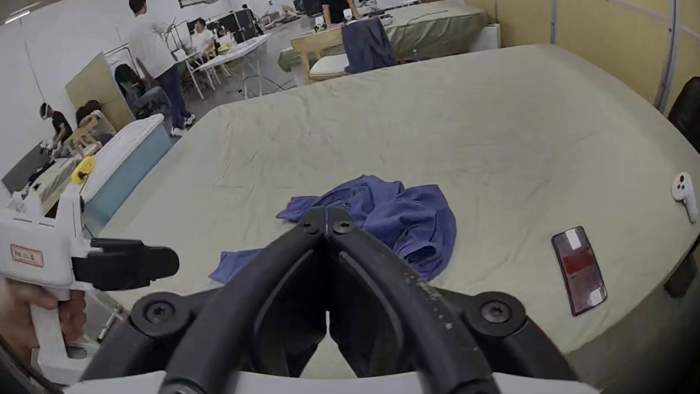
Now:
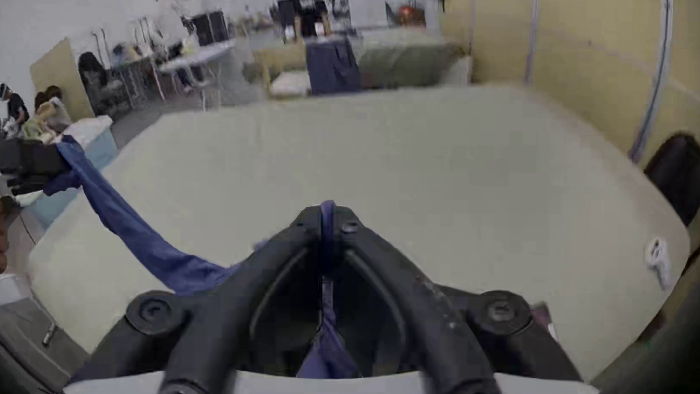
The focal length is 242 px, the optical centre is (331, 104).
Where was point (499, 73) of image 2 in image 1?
[527, 37]
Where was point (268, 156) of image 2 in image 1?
[321, 128]
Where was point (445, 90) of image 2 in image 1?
[475, 57]
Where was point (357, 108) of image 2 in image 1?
[395, 80]
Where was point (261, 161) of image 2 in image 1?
[315, 133]
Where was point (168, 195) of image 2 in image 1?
[230, 173]
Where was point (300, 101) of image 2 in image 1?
[341, 81]
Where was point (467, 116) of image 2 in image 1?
[498, 77]
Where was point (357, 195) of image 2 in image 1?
[406, 150]
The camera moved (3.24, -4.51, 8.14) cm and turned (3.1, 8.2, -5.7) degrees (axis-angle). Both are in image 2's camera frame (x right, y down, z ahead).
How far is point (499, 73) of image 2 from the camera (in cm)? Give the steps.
Same point in image 1: (527, 37)
Lens distortion: too large to triangulate
Depth by eye: about 172.3 cm
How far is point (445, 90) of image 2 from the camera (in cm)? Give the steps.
Same point in image 1: (475, 57)
Lens distortion: too large to triangulate
Depth by eye: about 104.3 cm
